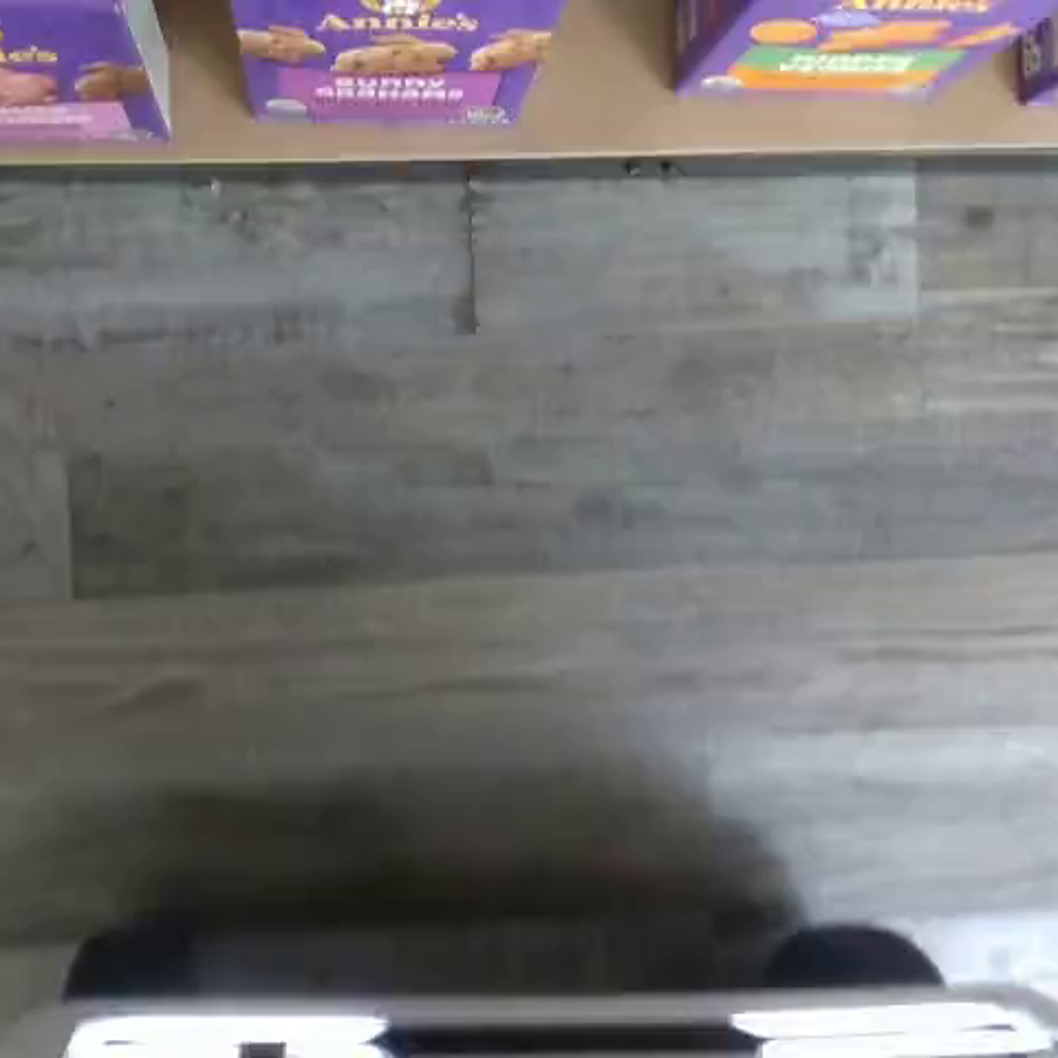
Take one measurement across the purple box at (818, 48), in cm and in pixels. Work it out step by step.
Real size ≈ 15.0 cm
Edges: (679, 48), (999, 48)
Apparent size = 999 - 679 = 320 px
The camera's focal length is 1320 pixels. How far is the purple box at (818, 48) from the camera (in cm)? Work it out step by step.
Distance = focal length · real size / apparent size = 1320 · 15.0 / 320 = 61.9 cm
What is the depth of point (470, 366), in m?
0.778
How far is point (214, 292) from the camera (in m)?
0.773
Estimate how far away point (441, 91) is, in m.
0.647
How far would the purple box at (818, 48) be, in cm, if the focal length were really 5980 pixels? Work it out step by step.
Distance = focal length · real size / apparent size = 5980 · 15.0 / 320 = 280.3 cm
